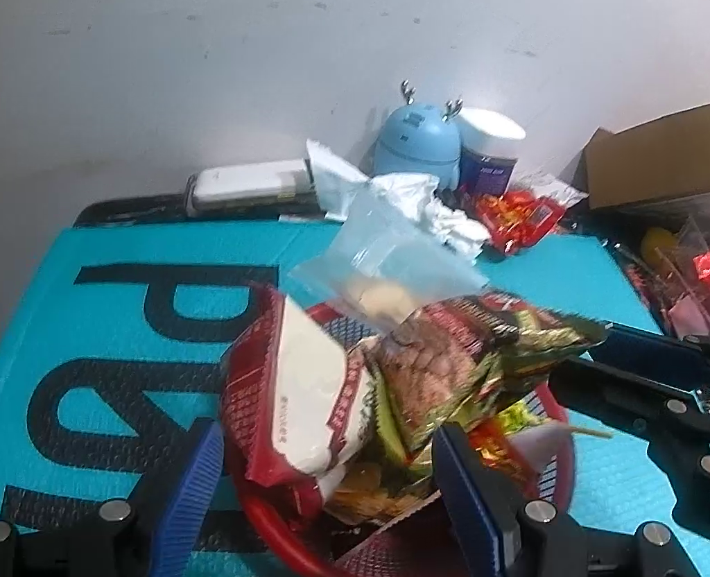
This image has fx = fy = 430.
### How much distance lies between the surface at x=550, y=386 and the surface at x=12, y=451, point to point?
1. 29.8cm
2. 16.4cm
1.

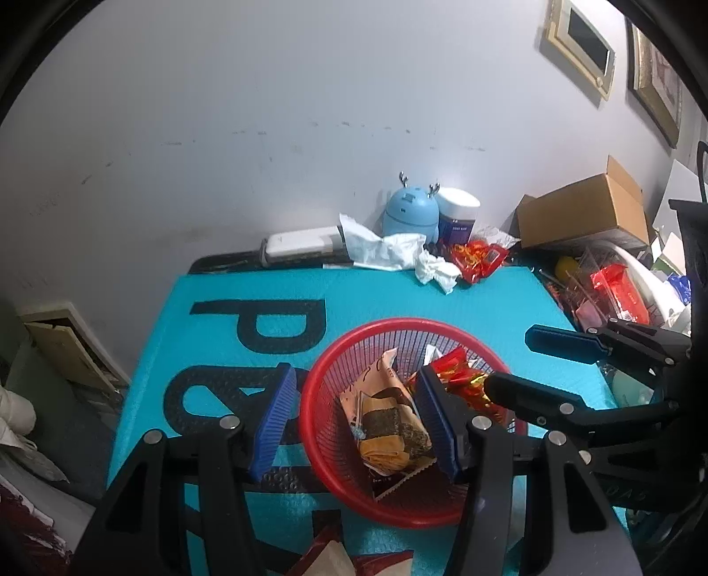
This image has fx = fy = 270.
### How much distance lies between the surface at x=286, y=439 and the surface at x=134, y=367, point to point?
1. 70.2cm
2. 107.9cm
1.

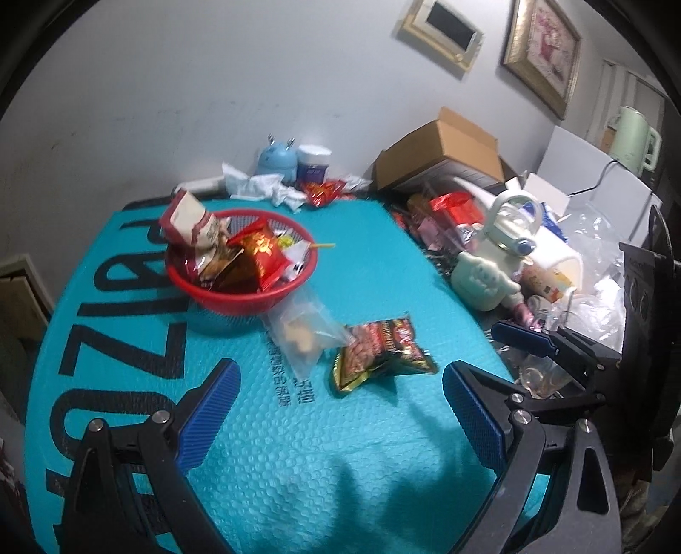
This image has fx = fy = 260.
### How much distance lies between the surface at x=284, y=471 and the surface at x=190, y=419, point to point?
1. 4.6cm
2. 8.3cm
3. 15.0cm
3.

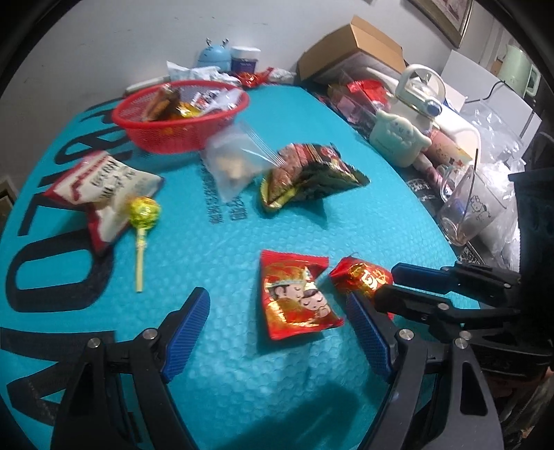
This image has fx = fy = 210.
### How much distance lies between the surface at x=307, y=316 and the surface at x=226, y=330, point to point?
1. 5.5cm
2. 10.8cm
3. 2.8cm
1.

